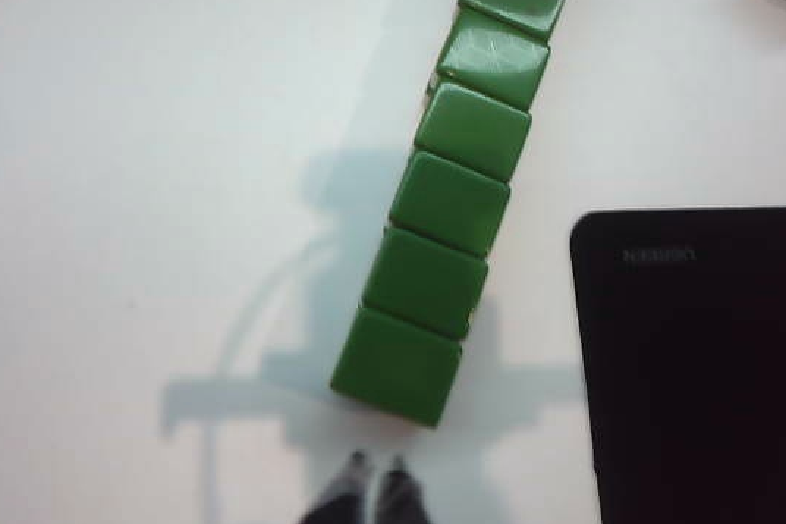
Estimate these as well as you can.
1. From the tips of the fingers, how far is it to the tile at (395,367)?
The tile at (395,367) is 158mm away.
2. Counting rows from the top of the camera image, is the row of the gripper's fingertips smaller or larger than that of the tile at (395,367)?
The row number is larger for the gripper's fingertips.
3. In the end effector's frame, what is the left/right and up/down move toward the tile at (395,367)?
Go 9mm to the left and 93mm down.
